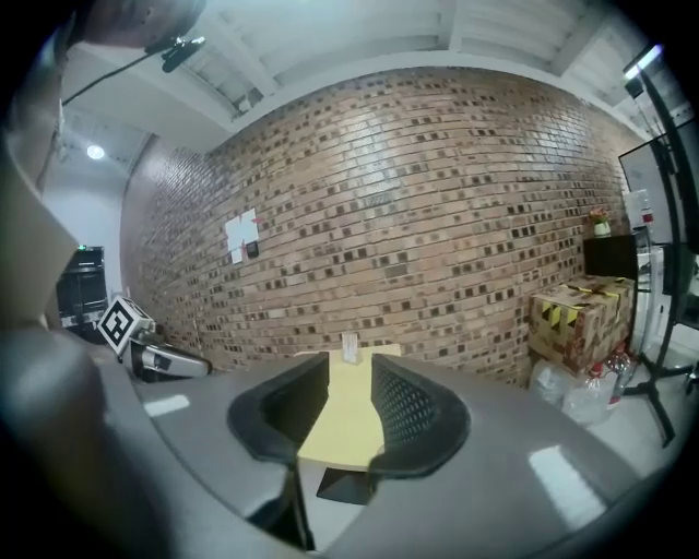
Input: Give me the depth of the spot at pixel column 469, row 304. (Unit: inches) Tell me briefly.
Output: Around 28.2 inches.
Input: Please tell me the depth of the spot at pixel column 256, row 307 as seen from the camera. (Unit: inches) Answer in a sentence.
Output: I'd estimate 39.1 inches.
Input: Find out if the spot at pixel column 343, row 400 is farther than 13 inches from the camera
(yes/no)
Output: yes
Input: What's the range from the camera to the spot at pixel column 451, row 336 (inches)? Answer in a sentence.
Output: The spot at pixel column 451, row 336 sits about 29.3 inches away.
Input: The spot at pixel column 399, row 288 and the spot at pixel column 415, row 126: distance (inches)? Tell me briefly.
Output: ~35.8 inches
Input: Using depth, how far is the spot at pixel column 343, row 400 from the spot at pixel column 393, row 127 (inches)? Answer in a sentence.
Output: It's about 51.2 inches.
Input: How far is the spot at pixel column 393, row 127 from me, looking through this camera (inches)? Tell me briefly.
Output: About 28.6 inches.
